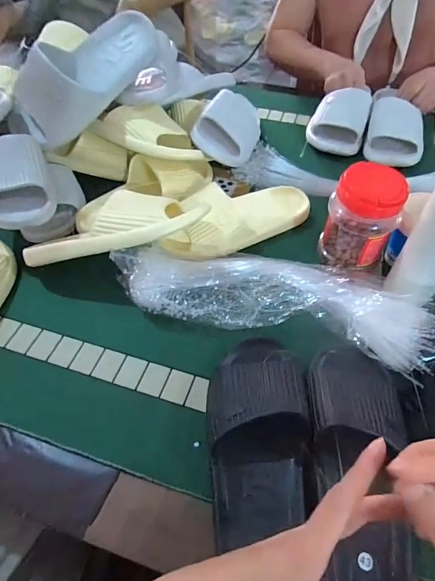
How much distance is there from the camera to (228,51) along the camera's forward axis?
2.452m

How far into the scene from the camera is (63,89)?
0.553 metres

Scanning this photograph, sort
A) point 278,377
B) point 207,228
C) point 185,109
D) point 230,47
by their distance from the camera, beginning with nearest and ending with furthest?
point 278,377
point 207,228
point 185,109
point 230,47

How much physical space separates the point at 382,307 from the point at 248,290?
0.174 metres

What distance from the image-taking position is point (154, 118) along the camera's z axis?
0.638m

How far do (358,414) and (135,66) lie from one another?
0.580m

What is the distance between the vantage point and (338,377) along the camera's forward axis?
0.395 meters

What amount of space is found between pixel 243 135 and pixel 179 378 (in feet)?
1.507

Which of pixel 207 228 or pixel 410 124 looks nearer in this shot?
pixel 207 228

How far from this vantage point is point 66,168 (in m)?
0.661

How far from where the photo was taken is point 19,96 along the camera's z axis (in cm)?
56.1

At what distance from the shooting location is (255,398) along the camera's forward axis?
1.211 feet

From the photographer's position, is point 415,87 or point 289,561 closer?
point 289,561

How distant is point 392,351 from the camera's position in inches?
17.00

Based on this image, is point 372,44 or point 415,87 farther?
point 372,44

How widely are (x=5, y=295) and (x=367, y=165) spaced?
521 mm

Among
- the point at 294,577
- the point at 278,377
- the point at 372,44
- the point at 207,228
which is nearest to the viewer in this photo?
the point at 294,577

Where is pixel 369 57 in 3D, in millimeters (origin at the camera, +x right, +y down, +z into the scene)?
(347, -530, 833)

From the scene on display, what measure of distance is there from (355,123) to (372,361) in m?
0.513

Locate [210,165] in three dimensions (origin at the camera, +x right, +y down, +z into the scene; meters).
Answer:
(-0.013, -0.229, 0.679)

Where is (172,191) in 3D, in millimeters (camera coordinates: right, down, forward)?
(-74, -164, 613)

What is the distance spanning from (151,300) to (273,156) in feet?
1.344

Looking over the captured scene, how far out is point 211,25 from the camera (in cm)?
234.4
